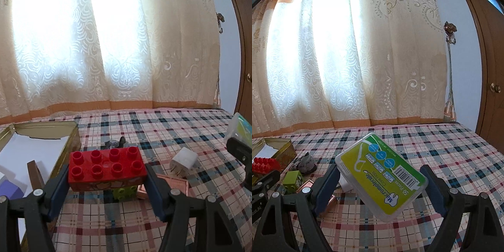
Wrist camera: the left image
In this image, the depth of the red studded brick @ (106, 165) is roughly 4 in.
Between the purple block @ (8, 189) and the white plug adapter @ (183, 161), the one that comes first in depth is the purple block.
The 3D distance between the surface at (82, 213) and the surface at (23, 66) comes to 16 in.
Between the green brick @ (124, 192) and the surface at (55, 91), the greater distance from the camera belongs to the surface at (55, 91).
Between the surface at (112, 174) and the surface at (82, 213), the one that lies farther from the camera is the surface at (82, 213).
The actual distance between the white plug adapter @ (183, 161) and the green brick @ (124, 192) is close to 4 in.
In camera coordinates, the surface at (23, 66) has a depth of 11 in.
